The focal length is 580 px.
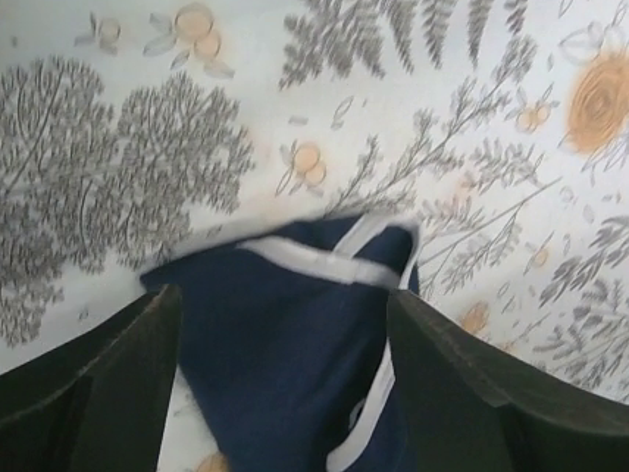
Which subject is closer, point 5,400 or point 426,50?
point 5,400

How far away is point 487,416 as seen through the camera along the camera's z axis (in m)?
0.078

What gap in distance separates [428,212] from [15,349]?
162 millimetres

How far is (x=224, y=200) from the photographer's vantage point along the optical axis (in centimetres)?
19.3

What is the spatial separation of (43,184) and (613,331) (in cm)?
32.9

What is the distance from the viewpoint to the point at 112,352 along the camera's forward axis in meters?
0.095

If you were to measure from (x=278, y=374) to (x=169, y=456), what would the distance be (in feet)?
0.184

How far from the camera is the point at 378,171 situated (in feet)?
0.722

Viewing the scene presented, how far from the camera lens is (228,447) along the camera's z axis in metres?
0.227

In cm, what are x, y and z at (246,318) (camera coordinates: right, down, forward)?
(-2.4, 2.9, 20.4)

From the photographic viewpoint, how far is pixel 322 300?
0.214 m

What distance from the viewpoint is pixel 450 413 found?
0.309 ft

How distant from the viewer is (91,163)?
0.167 meters

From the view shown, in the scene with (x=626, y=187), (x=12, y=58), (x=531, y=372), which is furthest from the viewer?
(x=626, y=187)

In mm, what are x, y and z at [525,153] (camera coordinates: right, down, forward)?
(92, -36, 255)

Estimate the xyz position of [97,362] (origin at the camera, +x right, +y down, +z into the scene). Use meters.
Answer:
(-0.035, 0.020, 0.091)

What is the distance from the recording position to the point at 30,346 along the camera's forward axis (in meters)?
0.179

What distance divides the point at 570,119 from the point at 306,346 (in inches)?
6.19

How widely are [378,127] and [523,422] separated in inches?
6.20

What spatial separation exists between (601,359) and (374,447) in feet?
0.649

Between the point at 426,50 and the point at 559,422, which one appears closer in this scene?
the point at 559,422

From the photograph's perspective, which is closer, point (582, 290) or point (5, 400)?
point (5, 400)

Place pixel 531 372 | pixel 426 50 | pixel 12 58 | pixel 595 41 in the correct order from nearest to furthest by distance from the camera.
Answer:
pixel 531 372 → pixel 12 58 → pixel 426 50 → pixel 595 41
